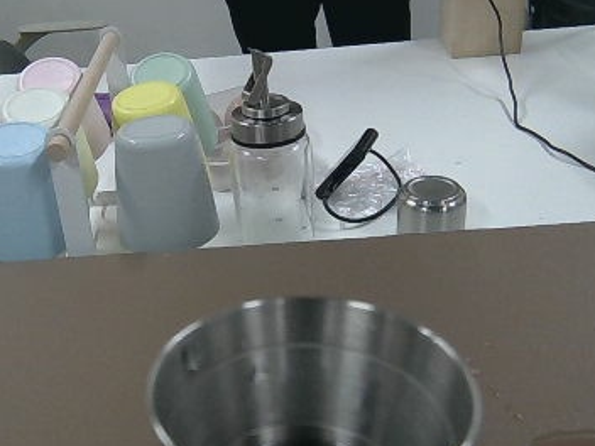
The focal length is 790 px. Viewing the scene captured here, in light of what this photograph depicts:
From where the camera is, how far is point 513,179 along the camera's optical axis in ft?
2.57

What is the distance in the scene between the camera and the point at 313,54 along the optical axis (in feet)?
3.71

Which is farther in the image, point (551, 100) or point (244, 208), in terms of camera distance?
point (551, 100)

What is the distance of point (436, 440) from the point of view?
0.634ft

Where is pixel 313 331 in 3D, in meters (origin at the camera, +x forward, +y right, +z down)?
(0.207, 0.004, 0.029)

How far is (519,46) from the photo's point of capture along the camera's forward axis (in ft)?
3.52

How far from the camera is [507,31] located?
1.06 metres

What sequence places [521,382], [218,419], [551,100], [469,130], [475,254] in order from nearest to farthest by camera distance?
[218,419] → [521,382] → [475,254] → [469,130] → [551,100]

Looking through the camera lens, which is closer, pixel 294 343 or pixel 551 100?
pixel 294 343

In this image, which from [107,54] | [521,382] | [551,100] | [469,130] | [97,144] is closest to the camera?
[521,382]

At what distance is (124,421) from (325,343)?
20.3cm

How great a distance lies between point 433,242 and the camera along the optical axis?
500 millimetres

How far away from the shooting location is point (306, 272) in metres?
0.48

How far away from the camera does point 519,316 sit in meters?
0.43

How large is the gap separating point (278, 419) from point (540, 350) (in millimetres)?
238

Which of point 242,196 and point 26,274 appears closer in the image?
point 26,274

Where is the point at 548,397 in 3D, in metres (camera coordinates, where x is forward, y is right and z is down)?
(0.382, 0.118, 0.083)

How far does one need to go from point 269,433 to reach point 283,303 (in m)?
0.04

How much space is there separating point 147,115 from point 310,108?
43.0cm

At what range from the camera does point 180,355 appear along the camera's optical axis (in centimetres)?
19.3

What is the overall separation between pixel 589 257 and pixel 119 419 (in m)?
0.29

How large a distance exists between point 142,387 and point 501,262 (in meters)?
0.22

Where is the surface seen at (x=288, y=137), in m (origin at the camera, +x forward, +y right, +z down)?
(0.533, -0.006, -0.058)
